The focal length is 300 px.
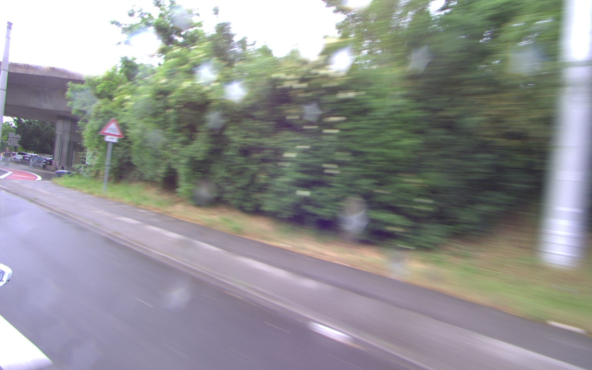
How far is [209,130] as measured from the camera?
9090 millimetres

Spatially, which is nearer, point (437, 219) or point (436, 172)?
point (436, 172)

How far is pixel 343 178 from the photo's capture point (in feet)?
21.3

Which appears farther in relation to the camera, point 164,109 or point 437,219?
point 164,109

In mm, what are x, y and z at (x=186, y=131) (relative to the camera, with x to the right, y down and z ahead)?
(-3503, -1888, 9600)

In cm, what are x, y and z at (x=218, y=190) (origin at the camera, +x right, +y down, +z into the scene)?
(-262, -8, 1016)

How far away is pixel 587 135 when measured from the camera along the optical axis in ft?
17.7

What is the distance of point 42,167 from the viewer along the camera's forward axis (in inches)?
1368

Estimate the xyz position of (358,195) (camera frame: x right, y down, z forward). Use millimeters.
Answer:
(1362, 49, 6748)

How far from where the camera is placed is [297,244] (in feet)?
23.5

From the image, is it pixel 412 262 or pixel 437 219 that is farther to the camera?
pixel 437 219

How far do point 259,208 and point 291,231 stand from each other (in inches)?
74.7

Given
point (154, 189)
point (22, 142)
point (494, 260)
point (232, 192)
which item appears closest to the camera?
point (494, 260)

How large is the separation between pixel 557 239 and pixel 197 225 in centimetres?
812

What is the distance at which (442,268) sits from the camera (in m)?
5.96

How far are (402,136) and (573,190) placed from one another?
3103mm

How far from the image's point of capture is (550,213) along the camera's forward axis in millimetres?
6082

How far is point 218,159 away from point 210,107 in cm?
161

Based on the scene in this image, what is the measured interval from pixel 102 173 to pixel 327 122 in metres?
15.2

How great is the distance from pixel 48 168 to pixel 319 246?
135 feet

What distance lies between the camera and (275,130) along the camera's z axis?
25.9 feet

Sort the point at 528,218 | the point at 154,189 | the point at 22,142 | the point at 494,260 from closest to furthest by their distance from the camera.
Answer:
1. the point at 494,260
2. the point at 528,218
3. the point at 154,189
4. the point at 22,142

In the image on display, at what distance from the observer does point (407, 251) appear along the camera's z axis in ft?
21.9
